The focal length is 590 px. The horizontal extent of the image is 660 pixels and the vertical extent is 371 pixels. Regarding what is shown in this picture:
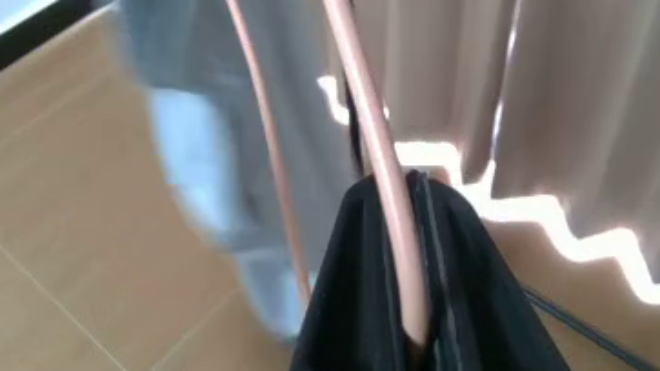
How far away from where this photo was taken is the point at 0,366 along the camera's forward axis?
1.226 m

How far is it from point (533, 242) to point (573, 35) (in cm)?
46.6

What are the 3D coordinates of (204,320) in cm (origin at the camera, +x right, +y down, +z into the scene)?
(-25.1, 27.7, 120.6)

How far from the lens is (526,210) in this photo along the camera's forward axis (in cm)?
124.6

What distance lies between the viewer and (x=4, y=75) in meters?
1.766

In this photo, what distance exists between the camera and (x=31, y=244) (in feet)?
4.580

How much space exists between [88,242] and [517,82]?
99.0 centimetres

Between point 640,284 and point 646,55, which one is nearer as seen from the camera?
point 646,55

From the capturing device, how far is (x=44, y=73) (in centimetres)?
174.3

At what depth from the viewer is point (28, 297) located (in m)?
1.312

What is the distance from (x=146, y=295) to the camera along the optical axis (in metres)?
1.264

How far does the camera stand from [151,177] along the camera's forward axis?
1.462m

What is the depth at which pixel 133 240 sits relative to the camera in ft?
4.441

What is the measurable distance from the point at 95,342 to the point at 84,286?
14.4cm

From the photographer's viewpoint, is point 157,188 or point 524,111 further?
point 157,188

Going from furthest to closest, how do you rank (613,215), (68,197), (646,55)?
(68,197)
(613,215)
(646,55)

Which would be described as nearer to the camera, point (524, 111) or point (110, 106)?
point (524, 111)

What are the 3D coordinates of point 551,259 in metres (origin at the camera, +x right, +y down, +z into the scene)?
(0.458, 0.152, 1.187)

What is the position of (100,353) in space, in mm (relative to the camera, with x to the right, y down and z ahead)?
(-459, 341, 1202)

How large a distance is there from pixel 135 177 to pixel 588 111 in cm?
102.7

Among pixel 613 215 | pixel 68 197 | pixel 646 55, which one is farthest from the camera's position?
pixel 68 197

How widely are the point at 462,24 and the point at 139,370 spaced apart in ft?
2.934

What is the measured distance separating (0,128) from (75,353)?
74.8cm
